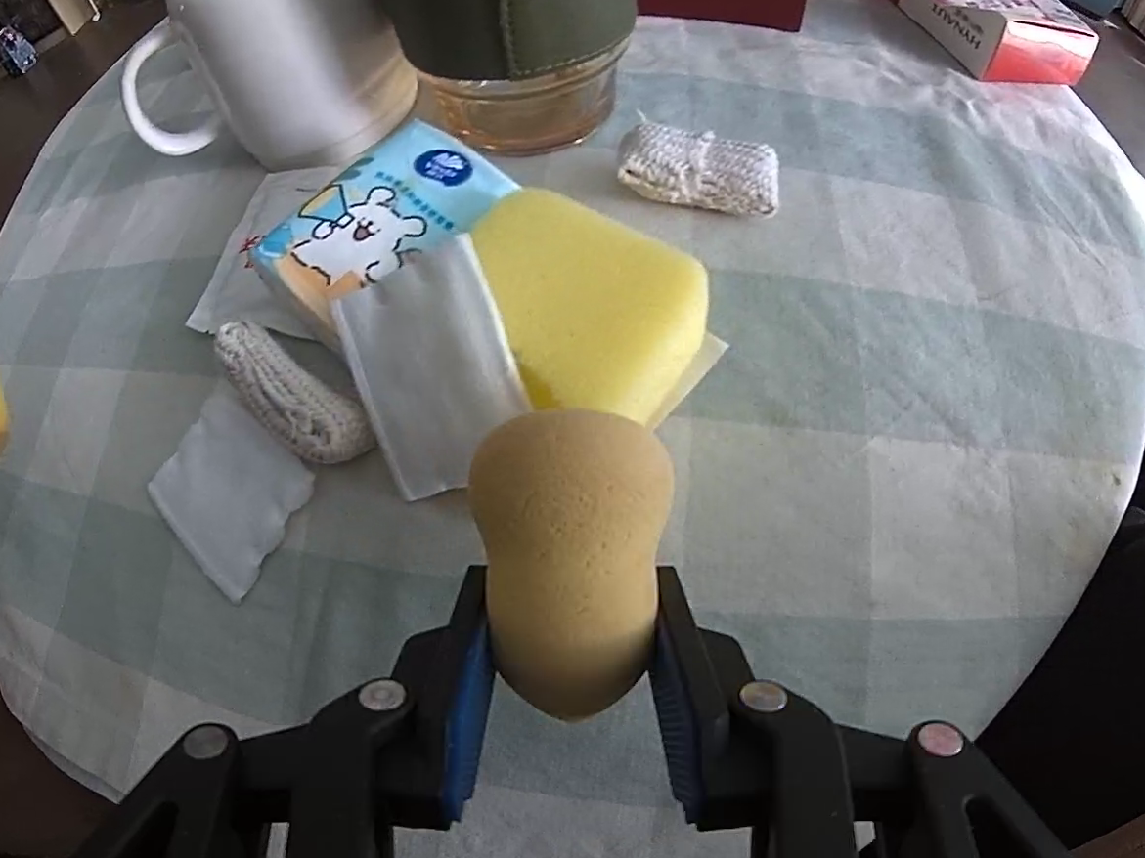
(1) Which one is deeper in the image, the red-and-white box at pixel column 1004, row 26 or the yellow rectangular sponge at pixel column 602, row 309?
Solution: The red-and-white box is further away.
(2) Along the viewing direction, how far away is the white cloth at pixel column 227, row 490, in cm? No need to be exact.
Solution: It's 17cm away.
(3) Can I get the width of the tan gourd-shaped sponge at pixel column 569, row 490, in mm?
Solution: Something like 29mm.
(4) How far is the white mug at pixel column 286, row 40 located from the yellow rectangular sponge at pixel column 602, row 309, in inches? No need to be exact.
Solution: Best guess: 6in.
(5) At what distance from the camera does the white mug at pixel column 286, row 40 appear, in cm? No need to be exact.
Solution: Somewhere near 16cm.
